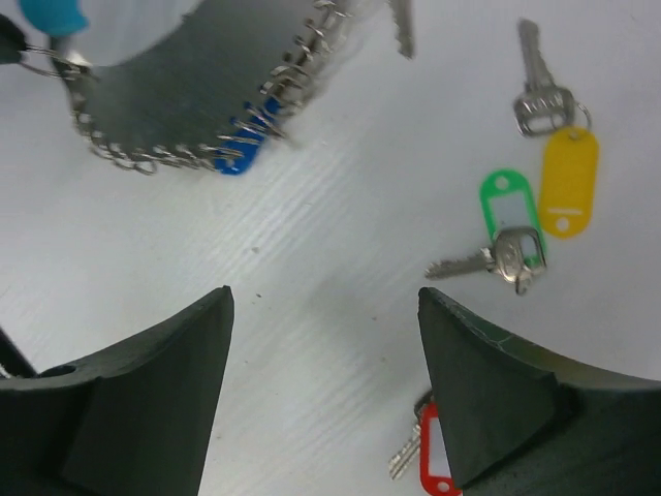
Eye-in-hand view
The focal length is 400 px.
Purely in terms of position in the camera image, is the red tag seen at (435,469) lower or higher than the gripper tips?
Lower.

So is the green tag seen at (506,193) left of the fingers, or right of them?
Right.

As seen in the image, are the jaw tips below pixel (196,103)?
Yep.

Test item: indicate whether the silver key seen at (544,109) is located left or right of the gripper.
Right.

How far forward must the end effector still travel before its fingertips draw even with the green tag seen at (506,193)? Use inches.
Roughly 2.1in.

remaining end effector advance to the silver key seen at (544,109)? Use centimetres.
Roughly 8.0cm.

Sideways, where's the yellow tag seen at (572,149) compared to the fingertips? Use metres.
Right by 0.108m.

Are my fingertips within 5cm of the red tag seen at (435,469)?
Nope.

